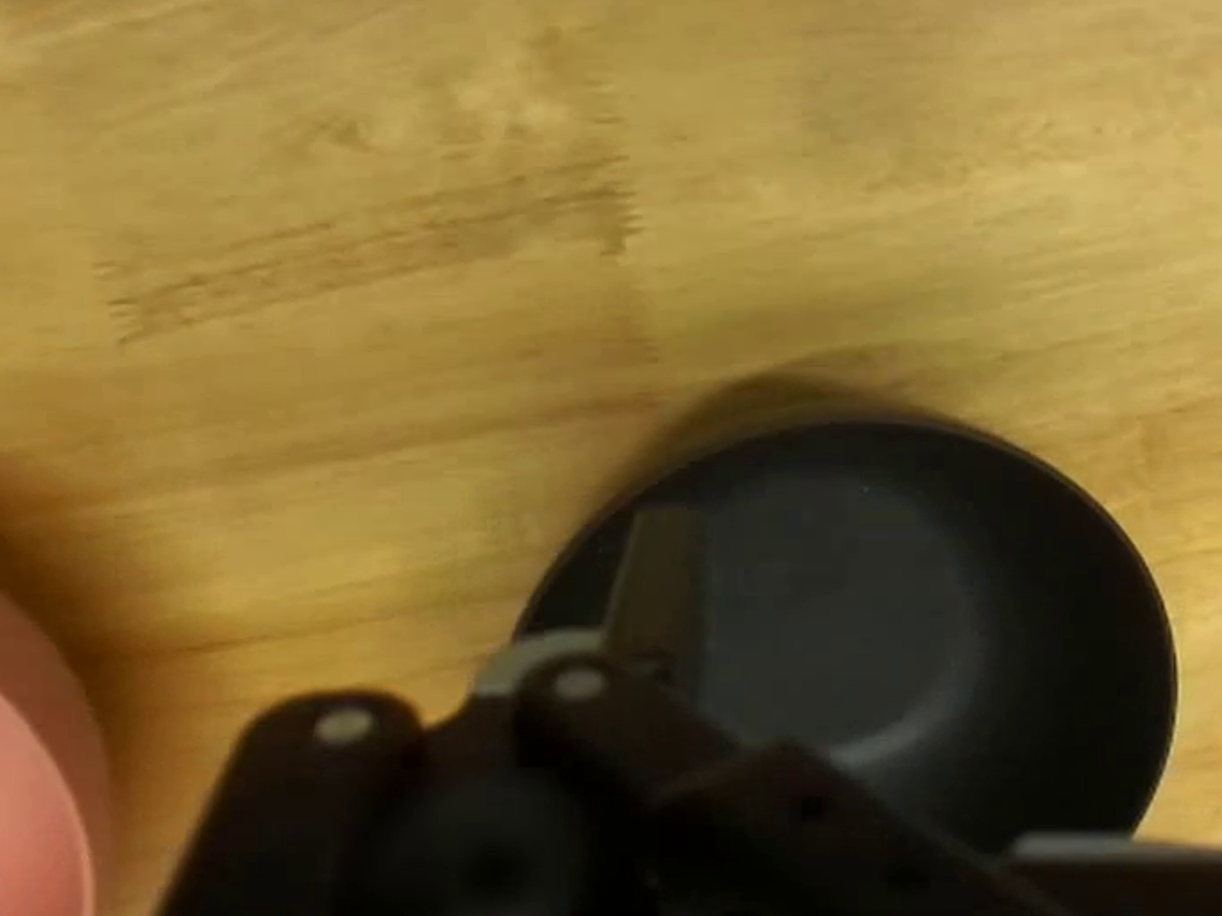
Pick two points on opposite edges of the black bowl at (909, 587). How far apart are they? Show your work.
True span ≈ 15.8 cm
Edge pixels: (649, 488), (1173, 729)
Apparent span = √((1173 − 649)² + (729 − 488)²) = 577 px
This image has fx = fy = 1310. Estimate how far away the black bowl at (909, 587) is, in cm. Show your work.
Depth = focal length × true span / apparent span = 1310 × 15.8 / 577 = 35.9 cm
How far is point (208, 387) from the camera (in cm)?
34.5
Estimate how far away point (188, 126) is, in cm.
32.4
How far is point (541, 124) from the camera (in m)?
0.334
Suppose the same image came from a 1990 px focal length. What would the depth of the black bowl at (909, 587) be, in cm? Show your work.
Depth = focal length × true span / apparent span = 1990 × 15.8 / 577 = 54.5 cm
